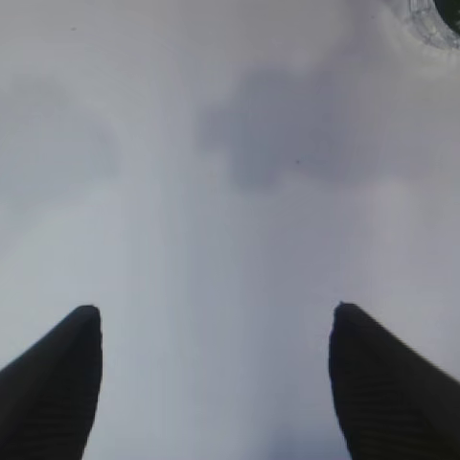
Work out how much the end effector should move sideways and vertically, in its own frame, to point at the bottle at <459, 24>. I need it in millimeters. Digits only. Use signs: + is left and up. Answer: [-119, 76]
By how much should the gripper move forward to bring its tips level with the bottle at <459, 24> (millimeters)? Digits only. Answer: 147
